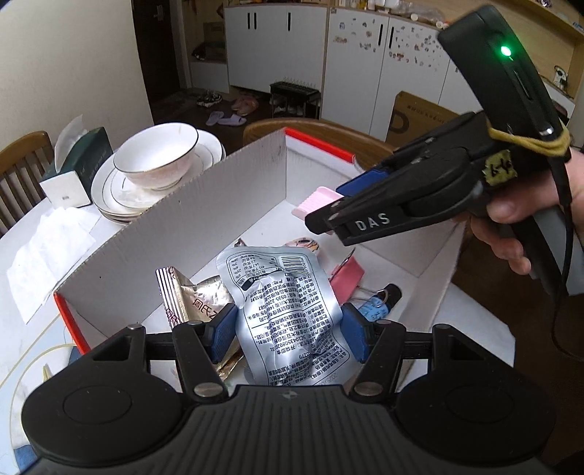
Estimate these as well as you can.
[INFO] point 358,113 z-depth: 1.714 m.
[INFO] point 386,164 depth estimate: 0.206 m.
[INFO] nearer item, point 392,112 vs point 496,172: Point 496,172.
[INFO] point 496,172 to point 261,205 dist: 0.263 m.
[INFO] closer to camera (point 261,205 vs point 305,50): Point 261,205.
